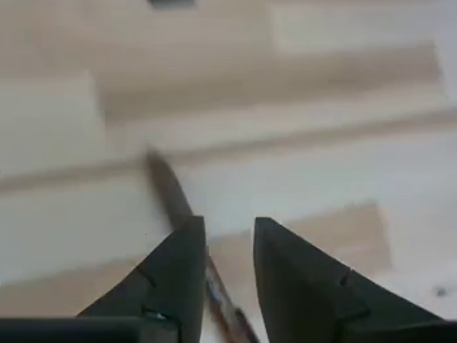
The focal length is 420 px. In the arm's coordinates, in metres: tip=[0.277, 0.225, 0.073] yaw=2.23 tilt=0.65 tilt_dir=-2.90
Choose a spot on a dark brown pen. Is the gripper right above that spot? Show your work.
Dark brown pen: at (172, 192)
Where the gripper would land: (153, 243)
Error right in the image ≈ 0.008 m
Error up in the image ≈ 0.024 m
Image right, in the arm's axes = (cos(yaw), sin(yaw)) = (cos(2.23), sin(2.23)) = (-0.612, 0.790)
Image up, in the arm's axes = (-sin(yaw), cos(yaw)) = (-0.790, -0.612)
Move = error right · image right + error up · image up = 0.008 · (-0.612, 0.790) + 0.024 · (-0.790, -0.612) = (-0.024, -0.008) m
Target = tip + move = (0.277, 0.225) + (-0.024, -0.008) = (0.253, 0.217) m
Length of the move = √((-0.024)² + (-0.008)²) = 0.025 m
Lined up (within 0.02 m)? 0.025 ≥ 0.02, so no
